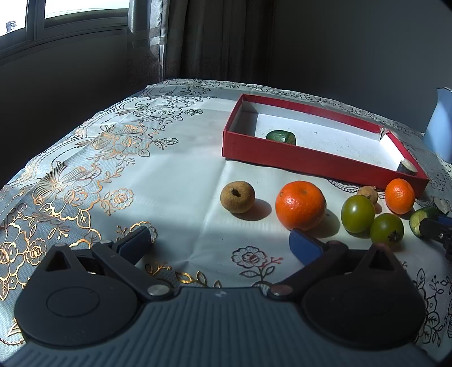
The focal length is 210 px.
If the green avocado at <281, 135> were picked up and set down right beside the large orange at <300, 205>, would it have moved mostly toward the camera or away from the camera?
toward the camera
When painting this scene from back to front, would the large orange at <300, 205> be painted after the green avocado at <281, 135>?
yes
